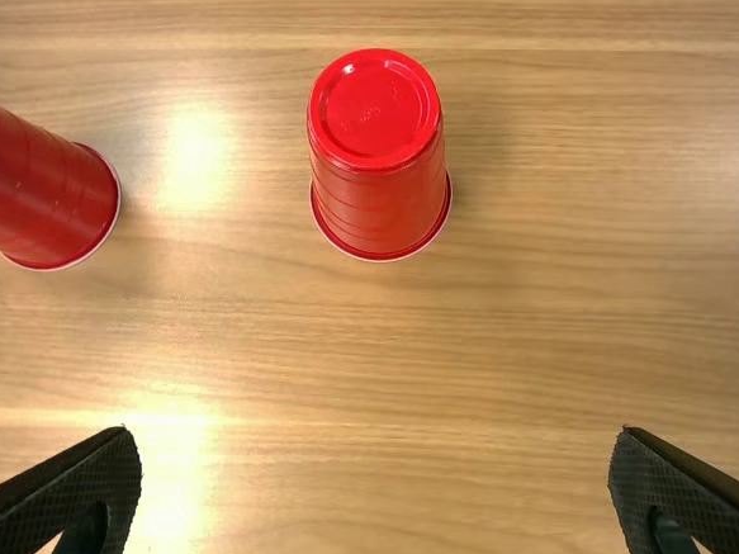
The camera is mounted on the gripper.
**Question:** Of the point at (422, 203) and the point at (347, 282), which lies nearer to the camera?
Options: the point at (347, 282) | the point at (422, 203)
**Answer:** the point at (422, 203)

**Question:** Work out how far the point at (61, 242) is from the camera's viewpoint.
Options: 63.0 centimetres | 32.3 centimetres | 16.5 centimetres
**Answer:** 32.3 centimetres

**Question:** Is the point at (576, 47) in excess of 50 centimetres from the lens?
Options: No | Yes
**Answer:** No

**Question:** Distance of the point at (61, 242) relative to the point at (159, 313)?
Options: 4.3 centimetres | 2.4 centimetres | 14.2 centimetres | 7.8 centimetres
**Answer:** 7.8 centimetres

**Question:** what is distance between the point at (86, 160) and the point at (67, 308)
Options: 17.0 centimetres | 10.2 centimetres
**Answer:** 10.2 centimetres

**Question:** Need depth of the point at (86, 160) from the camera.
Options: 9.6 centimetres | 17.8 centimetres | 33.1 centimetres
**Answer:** 33.1 centimetres

